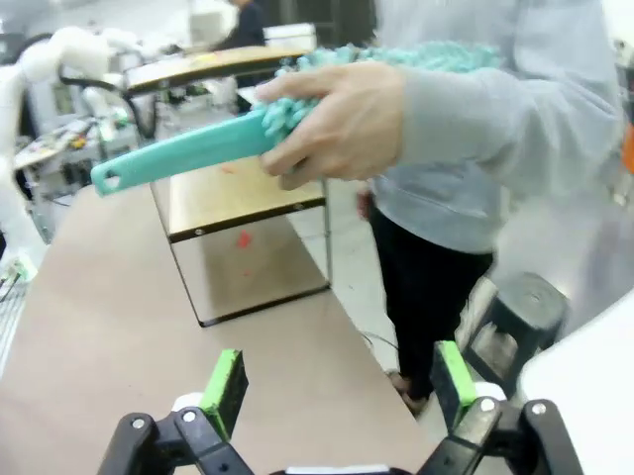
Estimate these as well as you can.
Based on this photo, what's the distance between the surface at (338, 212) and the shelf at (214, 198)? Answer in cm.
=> About 202.9 centimeters.
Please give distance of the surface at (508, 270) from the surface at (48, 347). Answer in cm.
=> roughly 195.9 centimeters
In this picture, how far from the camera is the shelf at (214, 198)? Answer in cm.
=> That's 47.6 centimeters.
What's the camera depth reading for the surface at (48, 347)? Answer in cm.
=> That's 46.5 centimeters.
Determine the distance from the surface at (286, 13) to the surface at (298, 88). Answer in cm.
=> My estimate is 552.6 centimeters.
